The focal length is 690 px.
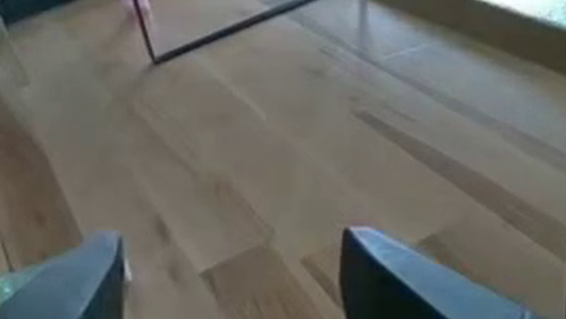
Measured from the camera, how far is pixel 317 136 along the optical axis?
416mm

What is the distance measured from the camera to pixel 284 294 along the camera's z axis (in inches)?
12.49

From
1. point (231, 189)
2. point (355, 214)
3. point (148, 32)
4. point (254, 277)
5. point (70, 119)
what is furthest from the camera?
point (148, 32)

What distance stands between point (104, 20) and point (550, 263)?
0.462 meters

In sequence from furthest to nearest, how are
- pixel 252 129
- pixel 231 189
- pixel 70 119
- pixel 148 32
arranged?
pixel 148 32
pixel 70 119
pixel 252 129
pixel 231 189

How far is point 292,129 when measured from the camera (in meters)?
0.426

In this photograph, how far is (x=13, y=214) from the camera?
395mm

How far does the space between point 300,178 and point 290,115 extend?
0.219 feet

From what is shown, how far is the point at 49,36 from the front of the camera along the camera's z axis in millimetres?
621

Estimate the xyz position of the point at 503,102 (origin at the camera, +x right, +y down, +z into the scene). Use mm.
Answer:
(125, -34, 418)

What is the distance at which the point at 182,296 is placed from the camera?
323 millimetres

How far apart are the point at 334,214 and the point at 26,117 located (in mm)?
267

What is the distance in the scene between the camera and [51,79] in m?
0.541

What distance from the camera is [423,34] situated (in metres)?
0.499

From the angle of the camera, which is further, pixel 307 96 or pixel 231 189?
pixel 307 96

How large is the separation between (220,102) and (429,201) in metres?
0.170

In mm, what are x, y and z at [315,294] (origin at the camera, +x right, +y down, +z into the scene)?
(13, 61, 315)

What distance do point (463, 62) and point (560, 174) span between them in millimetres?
123

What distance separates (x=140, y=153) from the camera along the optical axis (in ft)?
1.407

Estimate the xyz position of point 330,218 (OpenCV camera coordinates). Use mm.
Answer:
(22, 30, 355)

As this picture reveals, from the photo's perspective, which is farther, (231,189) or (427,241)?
(231,189)

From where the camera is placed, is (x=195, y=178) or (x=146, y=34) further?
(x=146, y=34)

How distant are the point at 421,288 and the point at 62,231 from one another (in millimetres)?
324
